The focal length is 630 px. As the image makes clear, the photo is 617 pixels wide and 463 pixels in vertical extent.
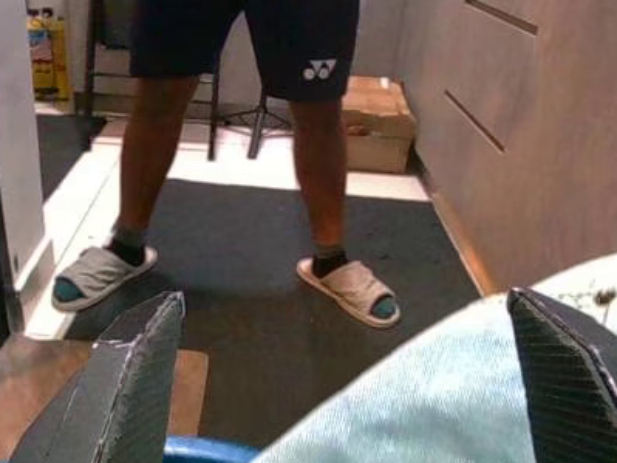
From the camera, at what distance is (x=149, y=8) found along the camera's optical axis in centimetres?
106.2

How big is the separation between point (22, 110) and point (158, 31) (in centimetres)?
29.0

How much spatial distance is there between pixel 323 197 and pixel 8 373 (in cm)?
68.4

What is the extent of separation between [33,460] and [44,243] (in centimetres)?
129.9

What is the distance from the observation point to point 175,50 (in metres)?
1.089

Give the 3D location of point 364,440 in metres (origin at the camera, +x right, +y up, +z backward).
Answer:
(0.017, -0.067, -0.203)

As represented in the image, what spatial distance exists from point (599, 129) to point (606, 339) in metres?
1.089

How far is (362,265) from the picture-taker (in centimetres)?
139.3

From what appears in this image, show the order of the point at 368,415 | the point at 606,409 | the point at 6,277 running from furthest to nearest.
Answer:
the point at 6,277, the point at 368,415, the point at 606,409

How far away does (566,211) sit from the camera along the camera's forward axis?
115.4cm

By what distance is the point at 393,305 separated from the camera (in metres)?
1.343

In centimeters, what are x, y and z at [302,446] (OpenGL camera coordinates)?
(-0.2, -7.1, -20.9)

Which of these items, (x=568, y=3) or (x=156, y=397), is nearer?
(x=156, y=397)

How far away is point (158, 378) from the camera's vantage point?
9.6cm

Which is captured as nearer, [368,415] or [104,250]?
[368,415]

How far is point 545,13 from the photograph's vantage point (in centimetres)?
128.4

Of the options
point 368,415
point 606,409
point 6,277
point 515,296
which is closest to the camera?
point 606,409

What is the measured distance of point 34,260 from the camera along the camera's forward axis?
3.979 feet

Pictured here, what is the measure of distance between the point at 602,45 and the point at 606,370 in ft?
3.737

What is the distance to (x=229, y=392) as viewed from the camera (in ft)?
3.547

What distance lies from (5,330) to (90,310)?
0.573 ft

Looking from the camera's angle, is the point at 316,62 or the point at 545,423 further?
the point at 316,62

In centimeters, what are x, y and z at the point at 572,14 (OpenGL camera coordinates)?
(47.9, 39.5, -118.6)
